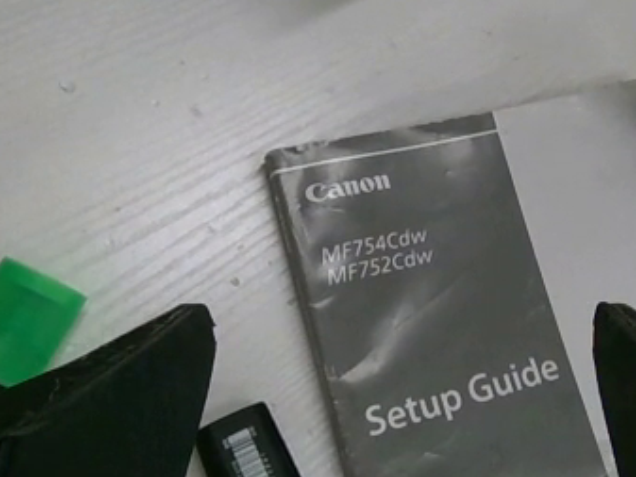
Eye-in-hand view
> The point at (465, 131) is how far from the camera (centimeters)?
~26.9 centimeters
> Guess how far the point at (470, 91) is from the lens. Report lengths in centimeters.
~29.1 centimeters
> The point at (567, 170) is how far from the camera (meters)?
~0.268 meters
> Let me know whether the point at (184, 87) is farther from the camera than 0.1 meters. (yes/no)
yes
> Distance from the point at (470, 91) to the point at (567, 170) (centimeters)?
~5.2 centimeters
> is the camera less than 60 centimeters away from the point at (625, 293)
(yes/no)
yes
